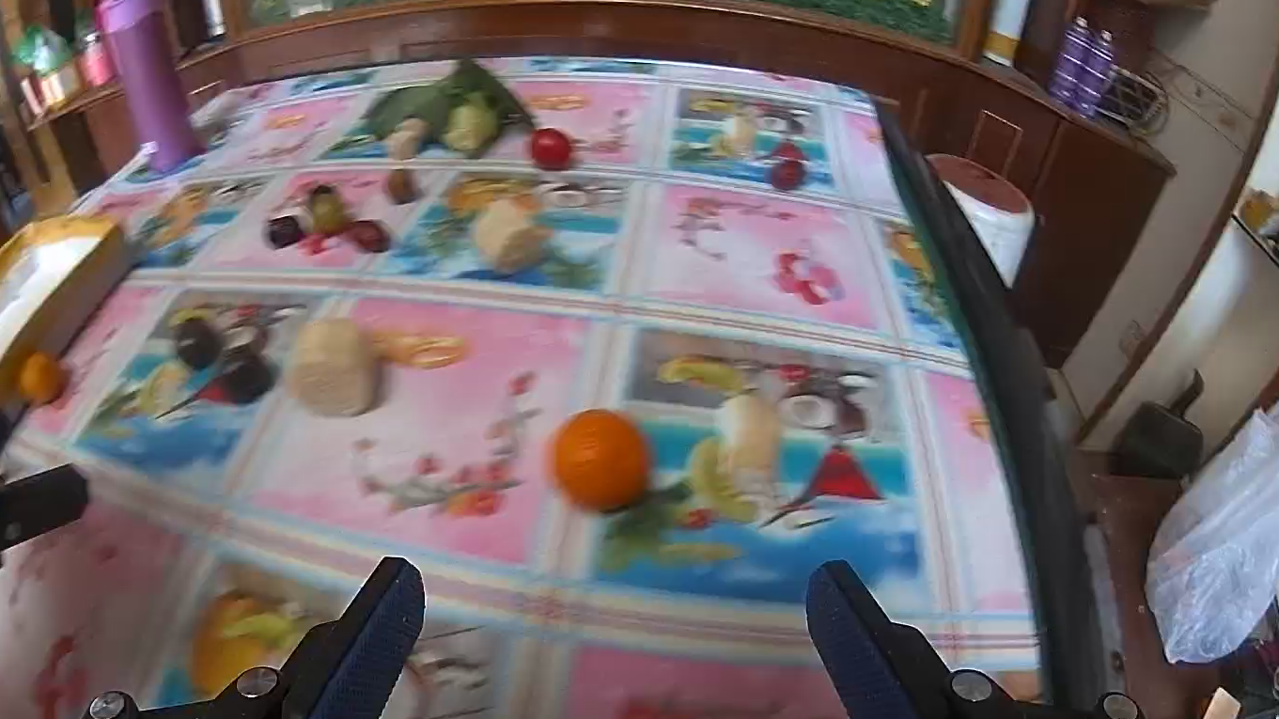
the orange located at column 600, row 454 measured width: 33 mm
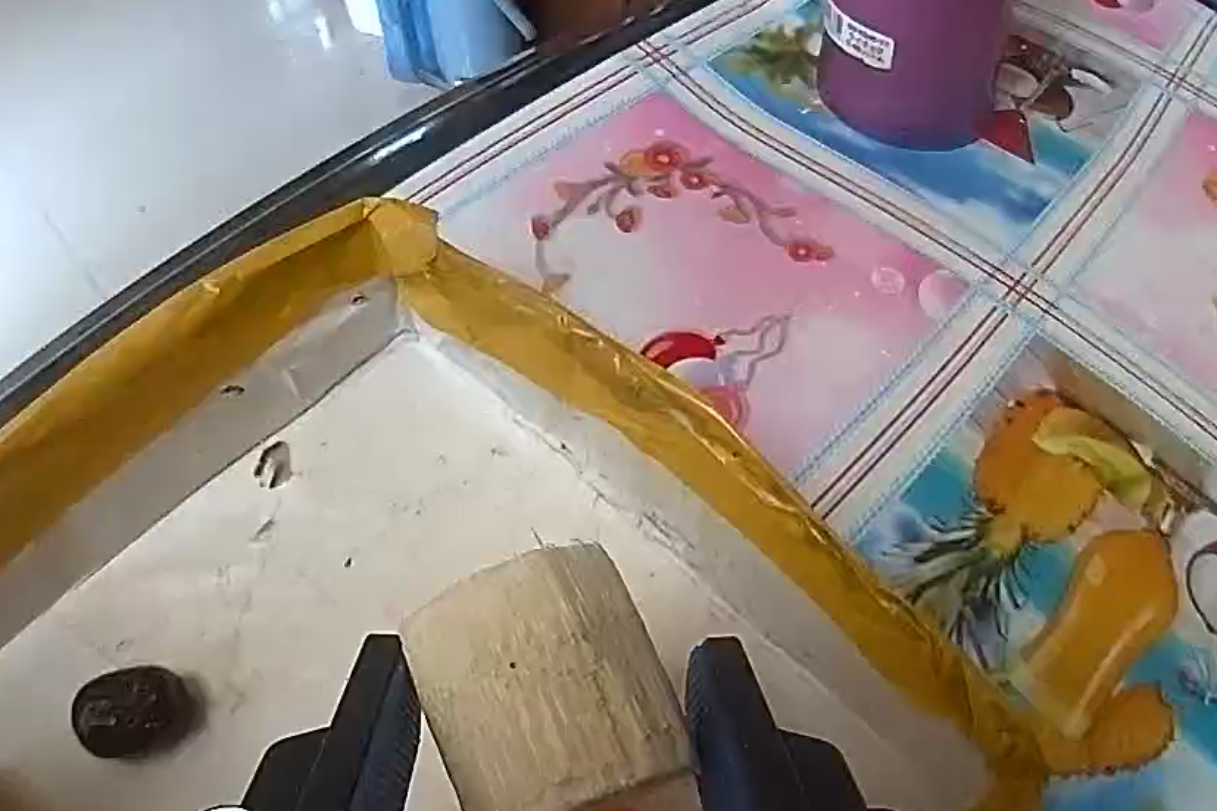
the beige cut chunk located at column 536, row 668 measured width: 29 mm
